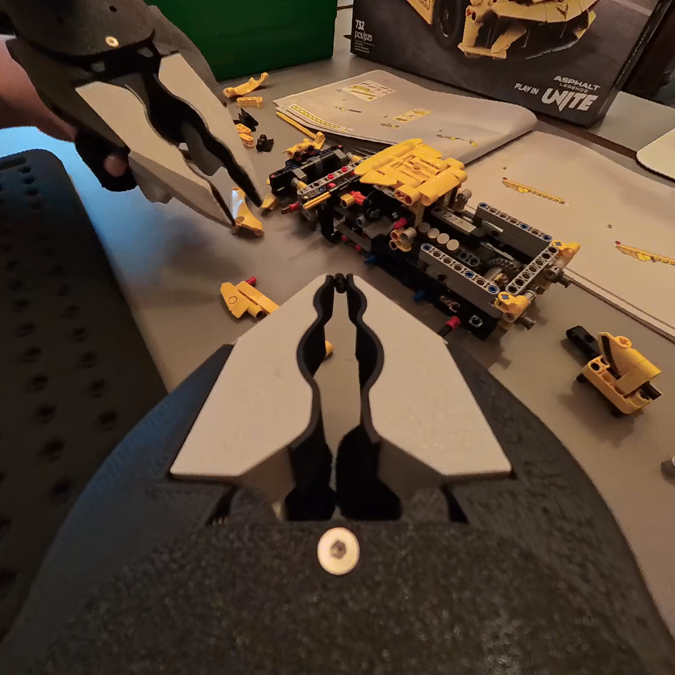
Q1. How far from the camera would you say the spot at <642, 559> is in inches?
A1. 6.2

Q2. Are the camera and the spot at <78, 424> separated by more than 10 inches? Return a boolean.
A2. False

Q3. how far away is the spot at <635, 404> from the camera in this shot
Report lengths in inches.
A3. 7.1

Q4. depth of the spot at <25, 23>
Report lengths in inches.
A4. 6.6

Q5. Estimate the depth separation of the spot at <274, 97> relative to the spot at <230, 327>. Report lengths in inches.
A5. 8.2

